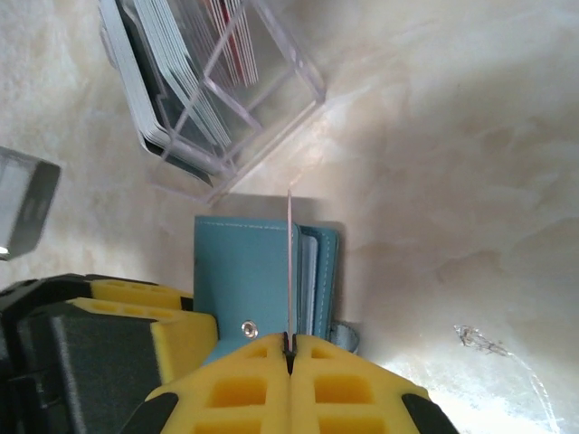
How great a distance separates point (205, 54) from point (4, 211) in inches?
3.88

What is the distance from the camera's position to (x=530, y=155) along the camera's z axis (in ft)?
0.36

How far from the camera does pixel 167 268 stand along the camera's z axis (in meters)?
0.24

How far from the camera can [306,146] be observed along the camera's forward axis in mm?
165

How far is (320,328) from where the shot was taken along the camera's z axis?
0.15m

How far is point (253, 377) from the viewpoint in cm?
7.0

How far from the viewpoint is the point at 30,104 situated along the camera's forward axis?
412mm

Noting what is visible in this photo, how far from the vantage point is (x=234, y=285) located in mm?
166

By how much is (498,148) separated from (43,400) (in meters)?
0.18

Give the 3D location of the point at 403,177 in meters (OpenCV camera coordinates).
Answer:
(0.044, -0.017, 0.136)

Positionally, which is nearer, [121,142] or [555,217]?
[555,217]

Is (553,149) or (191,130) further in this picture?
(191,130)

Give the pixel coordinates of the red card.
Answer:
[289,271]

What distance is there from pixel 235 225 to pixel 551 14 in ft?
0.45

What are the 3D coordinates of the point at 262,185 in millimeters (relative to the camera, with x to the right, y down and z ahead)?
(-14, -18, 182)

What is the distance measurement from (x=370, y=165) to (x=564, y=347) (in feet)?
0.29

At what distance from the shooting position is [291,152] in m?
0.17

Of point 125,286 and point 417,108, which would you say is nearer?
point 417,108
